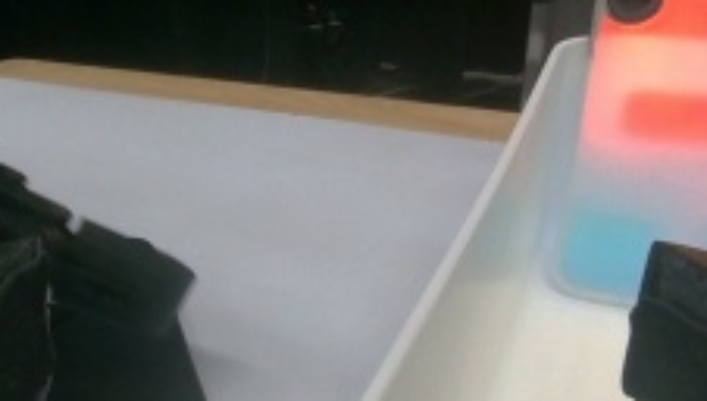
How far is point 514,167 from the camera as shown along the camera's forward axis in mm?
211

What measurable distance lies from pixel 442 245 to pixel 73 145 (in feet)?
0.874

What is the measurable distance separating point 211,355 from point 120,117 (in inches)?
10.93

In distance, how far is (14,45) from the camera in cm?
146.2

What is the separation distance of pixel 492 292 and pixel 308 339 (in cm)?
9.1

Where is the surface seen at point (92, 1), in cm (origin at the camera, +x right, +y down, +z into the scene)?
(-61.5, -46.9, 155.9)

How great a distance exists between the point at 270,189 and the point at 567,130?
16.4 cm

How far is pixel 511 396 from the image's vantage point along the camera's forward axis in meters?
0.246

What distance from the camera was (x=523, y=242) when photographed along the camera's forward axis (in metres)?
0.261

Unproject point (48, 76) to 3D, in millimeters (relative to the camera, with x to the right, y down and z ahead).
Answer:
(-291, -119, 625)

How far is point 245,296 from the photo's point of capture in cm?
30.1

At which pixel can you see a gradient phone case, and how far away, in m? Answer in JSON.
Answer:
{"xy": [702, 98], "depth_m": 0.282}

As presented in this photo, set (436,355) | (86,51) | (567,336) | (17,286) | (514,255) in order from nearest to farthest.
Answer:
(17,286) < (436,355) < (514,255) < (567,336) < (86,51)

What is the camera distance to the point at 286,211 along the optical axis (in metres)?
0.365

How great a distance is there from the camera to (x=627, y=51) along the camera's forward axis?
11.26 inches

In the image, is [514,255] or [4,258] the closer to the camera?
[4,258]

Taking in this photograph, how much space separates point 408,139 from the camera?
1.448 feet

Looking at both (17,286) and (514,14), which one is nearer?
(17,286)
